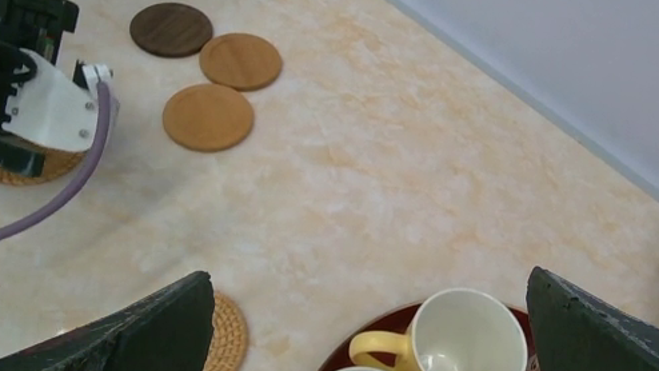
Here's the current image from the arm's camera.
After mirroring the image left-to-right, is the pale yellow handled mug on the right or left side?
left
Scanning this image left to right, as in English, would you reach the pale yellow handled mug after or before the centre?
after
